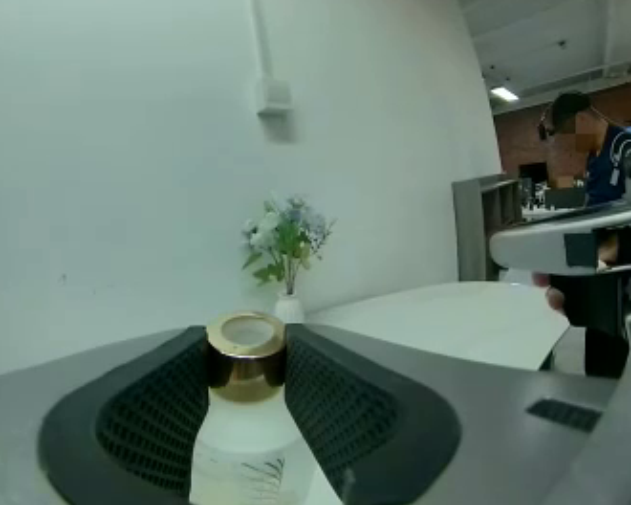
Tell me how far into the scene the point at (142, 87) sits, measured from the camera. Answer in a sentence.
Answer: The picture puts the point at (142, 87) at a depth of 45.1 centimetres.
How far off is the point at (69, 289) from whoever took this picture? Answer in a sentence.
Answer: The estimated depth of the point at (69, 289) from the camera is 41.6 centimetres.
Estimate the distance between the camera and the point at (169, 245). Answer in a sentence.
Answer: From where the picture was taken, the point at (169, 245) is about 53.6 centimetres away.
